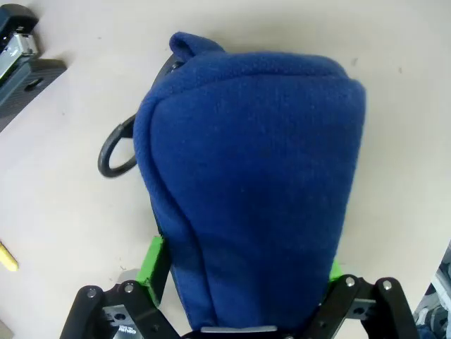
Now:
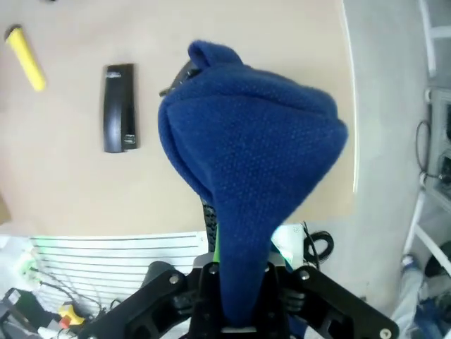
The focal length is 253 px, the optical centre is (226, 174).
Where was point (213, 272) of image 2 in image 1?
on the gripper
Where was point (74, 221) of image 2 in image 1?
out of view
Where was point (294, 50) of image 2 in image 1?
[381, 269]
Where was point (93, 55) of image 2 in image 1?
[63, 256]
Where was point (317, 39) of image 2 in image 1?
[413, 250]
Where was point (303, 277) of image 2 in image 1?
on the gripper
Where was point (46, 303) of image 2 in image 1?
out of view
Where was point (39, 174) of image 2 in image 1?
[36, 327]
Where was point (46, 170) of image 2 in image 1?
[44, 328]
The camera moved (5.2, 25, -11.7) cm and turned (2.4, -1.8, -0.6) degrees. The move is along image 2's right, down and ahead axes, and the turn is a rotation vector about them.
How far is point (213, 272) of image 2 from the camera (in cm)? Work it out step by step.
Same point in image 1: it moves with the camera, so can't triangulate
Depth by eye ≈ 10.0 cm
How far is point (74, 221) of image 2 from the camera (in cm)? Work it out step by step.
Same point in image 1: out of view, so can't triangulate
Depth by eye ≈ 41.3 cm
